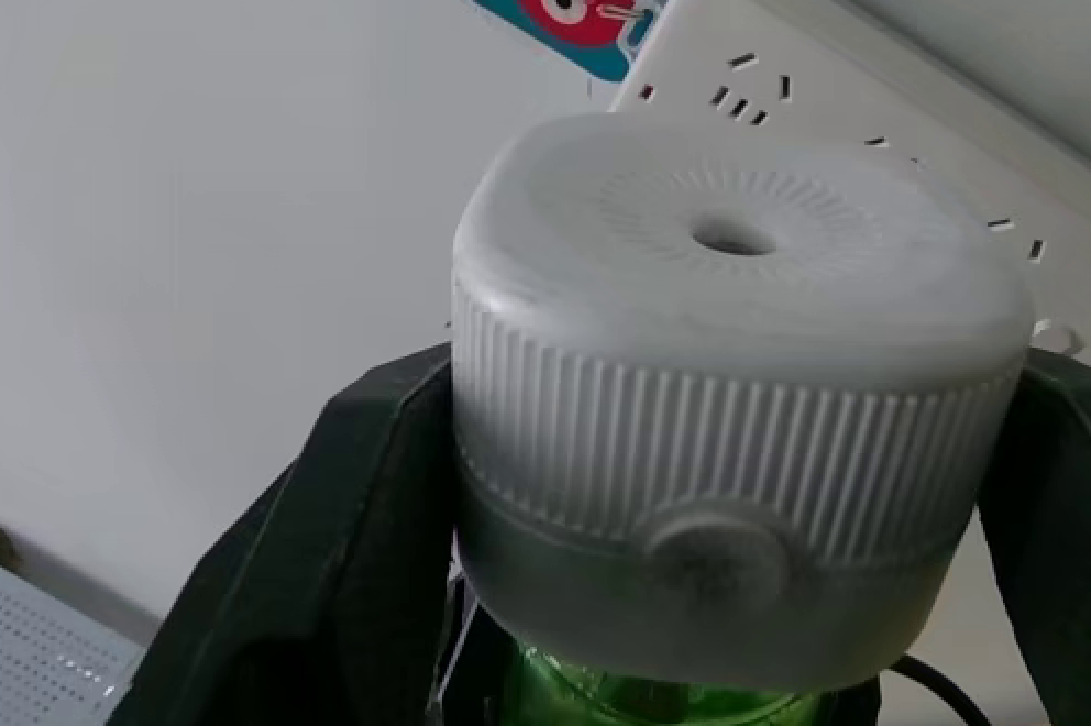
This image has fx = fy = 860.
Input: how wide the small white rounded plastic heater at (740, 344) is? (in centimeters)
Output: Approx. 4.9 centimeters
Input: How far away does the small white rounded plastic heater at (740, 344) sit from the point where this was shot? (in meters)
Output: Approx. 0.067 meters
